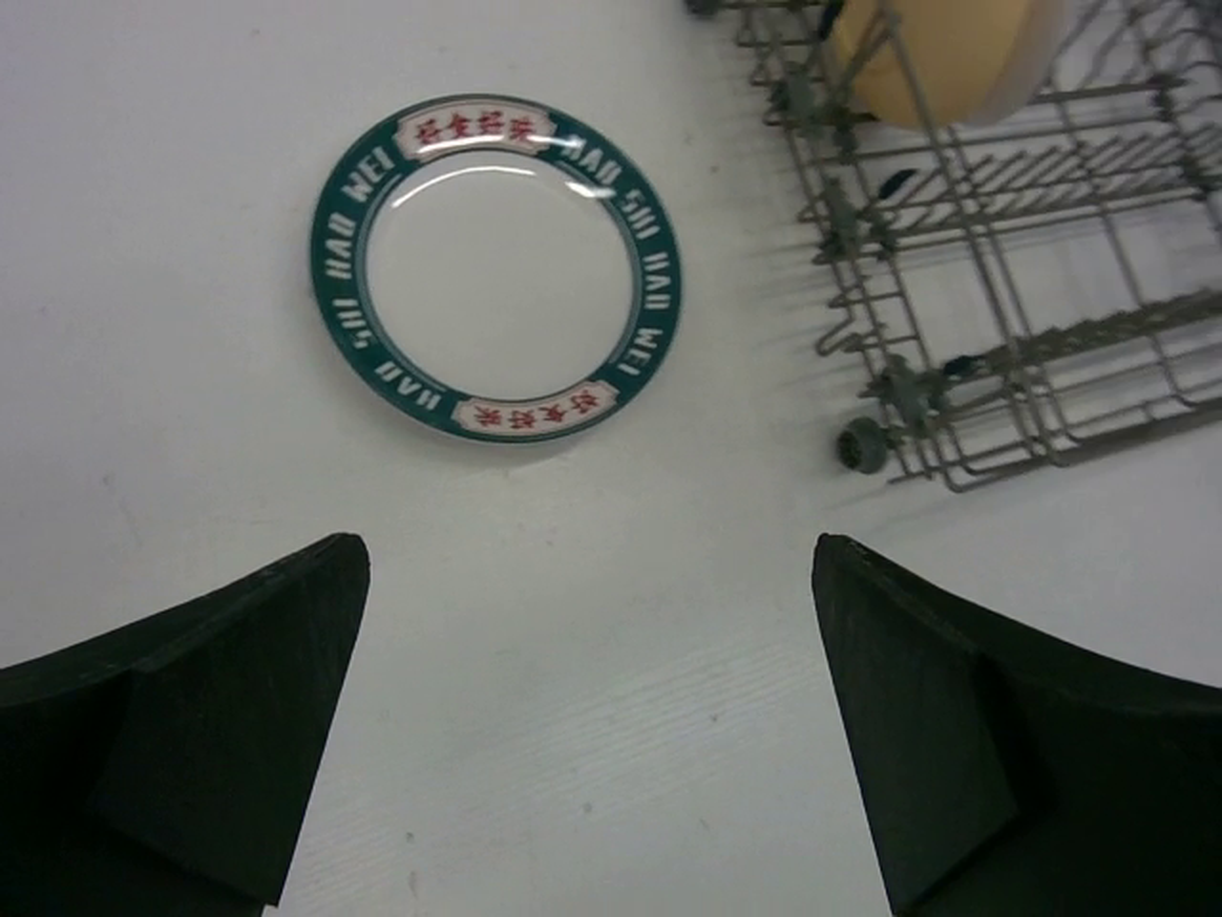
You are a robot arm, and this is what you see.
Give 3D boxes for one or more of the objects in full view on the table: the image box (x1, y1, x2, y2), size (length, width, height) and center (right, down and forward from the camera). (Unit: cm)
- white plate green rim: [311, 94, 682, 443], [19.6, 19.4, 3.6], [-6.1, -10.4, 42.1] cm

